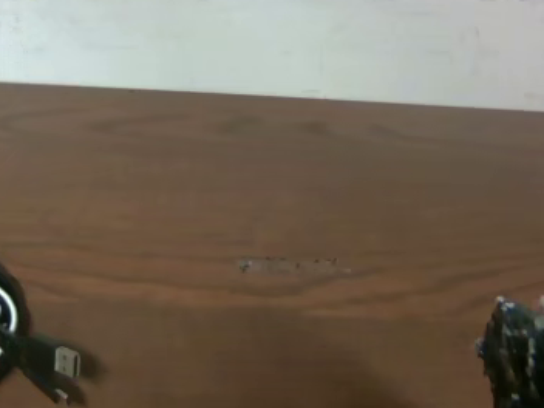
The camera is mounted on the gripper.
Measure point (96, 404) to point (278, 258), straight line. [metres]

0.158 metres

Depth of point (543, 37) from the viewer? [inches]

23.2 inches

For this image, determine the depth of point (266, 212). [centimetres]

41.0 centimetres

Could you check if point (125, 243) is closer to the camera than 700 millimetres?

yes

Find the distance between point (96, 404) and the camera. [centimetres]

25.8 centimetres

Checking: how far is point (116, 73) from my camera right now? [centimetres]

57.2 centimetres

